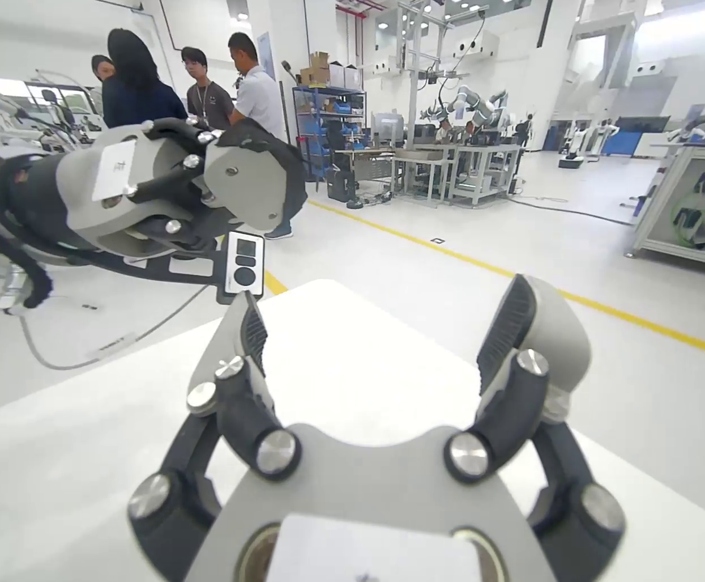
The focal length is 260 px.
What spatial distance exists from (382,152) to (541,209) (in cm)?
263.5

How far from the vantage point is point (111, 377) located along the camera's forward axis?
0.454 meters

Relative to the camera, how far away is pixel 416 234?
9.169 feet

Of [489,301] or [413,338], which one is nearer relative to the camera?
[413,338]

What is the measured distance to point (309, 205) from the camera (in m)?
3.908

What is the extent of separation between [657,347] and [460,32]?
762.6cm

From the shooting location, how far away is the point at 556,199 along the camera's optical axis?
3753mm

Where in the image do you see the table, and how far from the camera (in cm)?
(330,285), 66.8 cm

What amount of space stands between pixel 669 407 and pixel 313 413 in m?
1.584

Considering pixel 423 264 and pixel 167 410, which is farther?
pixel 423 264

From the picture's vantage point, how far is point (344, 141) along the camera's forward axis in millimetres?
4342

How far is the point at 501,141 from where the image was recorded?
3.480 meters

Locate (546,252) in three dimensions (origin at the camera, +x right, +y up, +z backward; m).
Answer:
(1.921, 0.382, -2.290)

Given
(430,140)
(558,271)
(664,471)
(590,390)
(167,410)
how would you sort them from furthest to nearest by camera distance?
(430,140), (558,271), (590,390), (664,471), (167,410)

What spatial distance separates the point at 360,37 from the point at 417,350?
8.541 metres

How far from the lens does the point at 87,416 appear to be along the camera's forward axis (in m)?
0.400

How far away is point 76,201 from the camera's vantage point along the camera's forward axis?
15.6cm

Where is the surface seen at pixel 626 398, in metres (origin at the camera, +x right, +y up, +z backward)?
(1.225, -0.477, -1.047)
